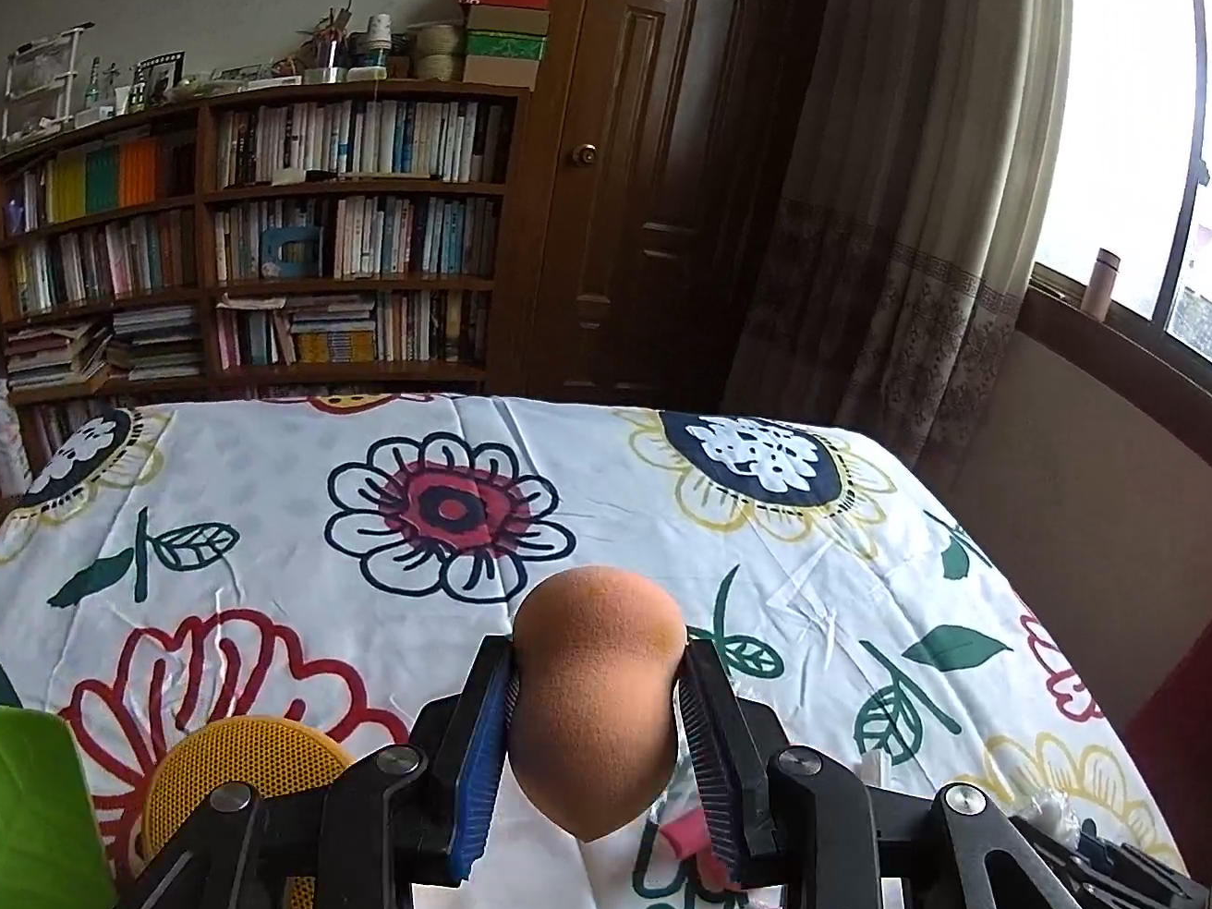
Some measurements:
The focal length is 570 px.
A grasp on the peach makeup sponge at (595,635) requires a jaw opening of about 3 centimetres.
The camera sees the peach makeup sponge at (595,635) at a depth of 10 centimetres.
